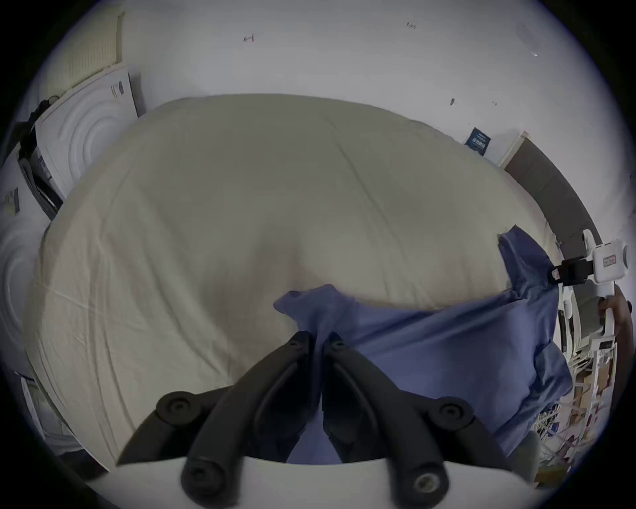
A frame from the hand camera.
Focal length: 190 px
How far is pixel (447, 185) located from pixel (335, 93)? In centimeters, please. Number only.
67.2
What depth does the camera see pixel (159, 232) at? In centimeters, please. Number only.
17.7
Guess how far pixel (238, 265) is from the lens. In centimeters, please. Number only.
17.5
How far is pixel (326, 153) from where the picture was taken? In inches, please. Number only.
11.8
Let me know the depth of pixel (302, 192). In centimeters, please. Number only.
23.7
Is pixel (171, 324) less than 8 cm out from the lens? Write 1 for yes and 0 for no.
0
